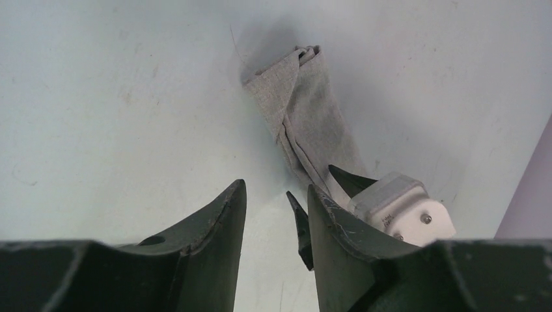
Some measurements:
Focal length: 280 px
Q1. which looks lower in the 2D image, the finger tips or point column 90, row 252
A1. Point column 90, row 252.

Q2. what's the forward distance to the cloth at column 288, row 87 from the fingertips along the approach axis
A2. ~15.3 centimeters.

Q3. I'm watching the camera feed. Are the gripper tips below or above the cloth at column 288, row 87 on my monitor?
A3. Below.

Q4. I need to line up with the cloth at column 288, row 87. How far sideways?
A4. 1.3 centimeters right.

